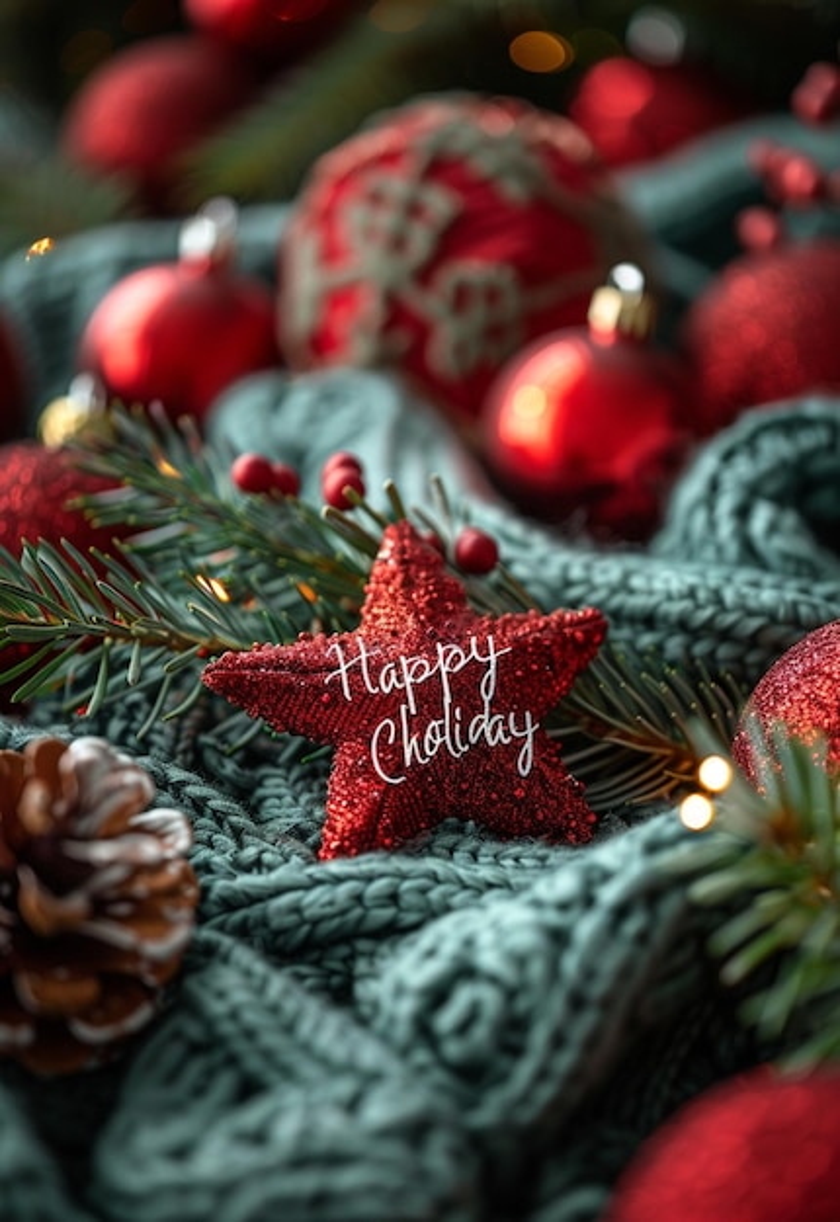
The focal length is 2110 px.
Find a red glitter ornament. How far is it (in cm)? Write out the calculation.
Pixel: (426, 705)
Endpoints: (211, 662), (579, 783)
Span in the image = sqrt((579 - 211)^2 + (783 - 662)^2) = 387 px
Real span ≈ 7.5 cm
Depth = focal length * real span / span in the image = 2110 * 7.5 / 387 = 40.9 cm
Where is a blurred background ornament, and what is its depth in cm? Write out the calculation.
Pixel: (448, 243)
Endpoints: (280, 317), (608, 176)
Span in the image = sqrt((608 - 280)^2 + (317 - 176)^2) = 357 px
Real span ≈ 10.1 cm
Depth = focal length * real span / span in the image = 2110 * 10.1 / 357 = 59.7 cm
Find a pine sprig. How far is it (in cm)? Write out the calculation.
Pixel: (641, 725)
Endpoints: (565, 760), (735, 684)
Span in the image = sqrt((735 - 565)^2 + (760 - 684)^2) = 186 px
Real span ≈ 3.8 cm
Depth = focal length * real span / span in the image = 2110 * 3.8 / 186 = 43.1 cm
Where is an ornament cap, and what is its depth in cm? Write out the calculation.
Pixel: (622, 305)
Endpoints: (610, 340), (633, 264)
Span in the image = sqrt((633 - 610)^2 + (340 - 264)^2) = 79 px
Real span ≈ 2.1 cm
Depth = focal length * real span / span in the image = 2110 * 2.1 / 79 = 56.1 cm
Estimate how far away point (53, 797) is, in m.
0.364
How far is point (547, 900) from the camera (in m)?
0.356
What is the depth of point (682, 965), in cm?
35.6
